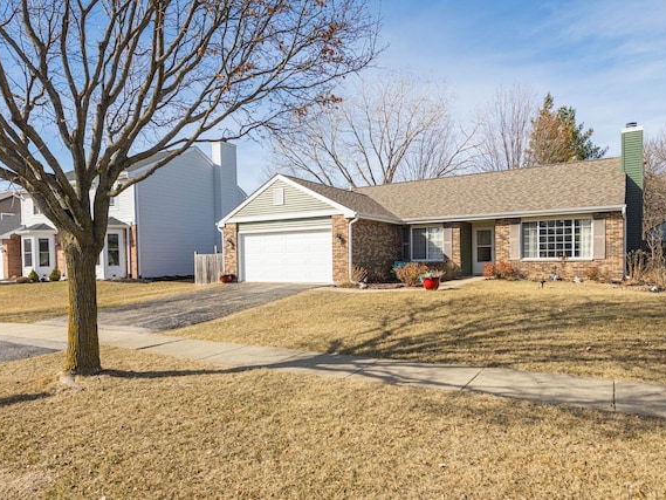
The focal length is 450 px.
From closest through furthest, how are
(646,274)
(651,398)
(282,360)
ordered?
(651,398)
(282,360)
(646,274)

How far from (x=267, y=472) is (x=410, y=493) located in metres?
1.13

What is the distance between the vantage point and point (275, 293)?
14.8m

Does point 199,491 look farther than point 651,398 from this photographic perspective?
No

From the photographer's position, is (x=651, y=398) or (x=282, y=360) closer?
(x=651, y=398)

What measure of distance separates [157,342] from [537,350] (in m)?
6.94

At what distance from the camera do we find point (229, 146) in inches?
1139

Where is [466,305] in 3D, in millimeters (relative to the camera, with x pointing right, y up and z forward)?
(3230, -1332, 10789)

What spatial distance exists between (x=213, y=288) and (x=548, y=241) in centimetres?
1270

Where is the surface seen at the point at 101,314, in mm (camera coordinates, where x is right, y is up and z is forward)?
(-6564, -1827, 12911)

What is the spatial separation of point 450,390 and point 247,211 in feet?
48.7

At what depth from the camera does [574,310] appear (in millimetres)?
9506

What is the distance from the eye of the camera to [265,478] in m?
3.45

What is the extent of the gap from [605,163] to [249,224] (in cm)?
1476

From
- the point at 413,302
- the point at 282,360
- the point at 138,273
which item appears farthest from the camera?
the point at 138,273

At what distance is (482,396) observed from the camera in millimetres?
4990

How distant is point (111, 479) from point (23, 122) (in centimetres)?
476

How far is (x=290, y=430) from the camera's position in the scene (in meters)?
4.29

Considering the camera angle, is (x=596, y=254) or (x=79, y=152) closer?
(x=79, y=152)

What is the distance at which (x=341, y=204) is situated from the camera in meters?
17.0

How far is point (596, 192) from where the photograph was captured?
15.9 meters

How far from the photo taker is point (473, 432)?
404cm

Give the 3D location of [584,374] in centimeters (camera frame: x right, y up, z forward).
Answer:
(324, -160, 570)
